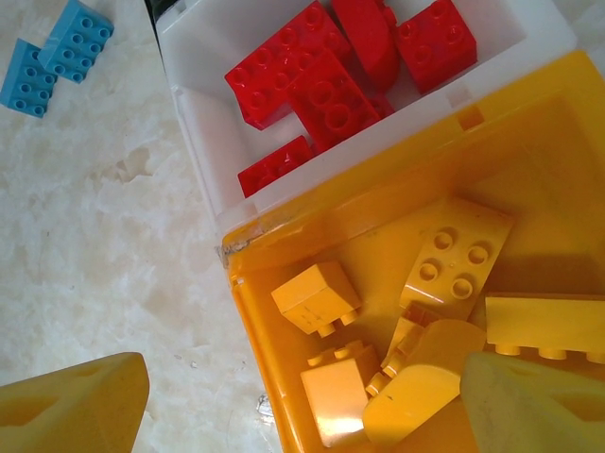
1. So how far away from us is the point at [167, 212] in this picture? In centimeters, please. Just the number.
29
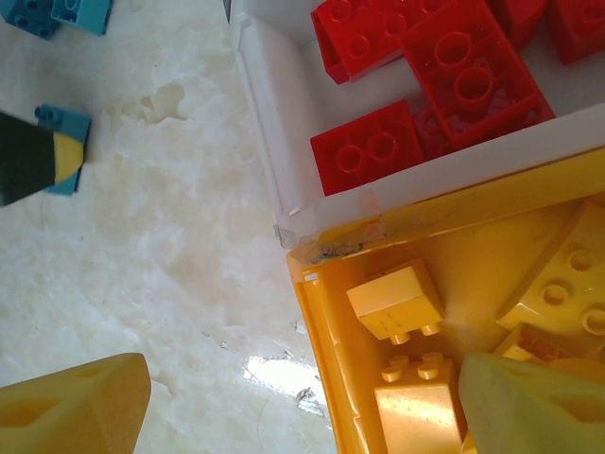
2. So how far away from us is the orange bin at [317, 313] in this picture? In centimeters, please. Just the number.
16
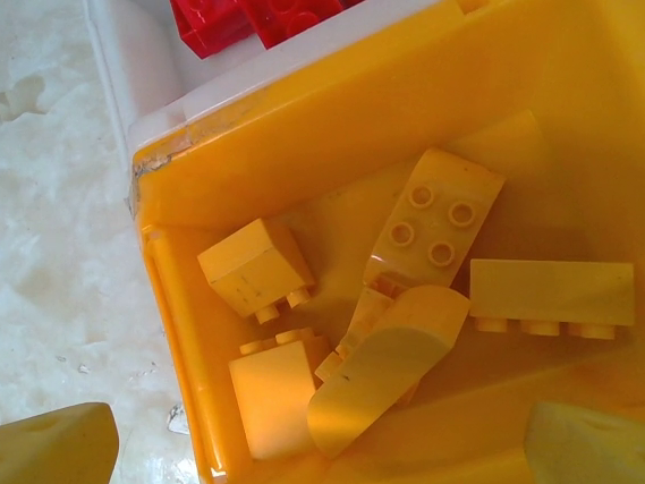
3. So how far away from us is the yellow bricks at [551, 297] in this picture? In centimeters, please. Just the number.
14
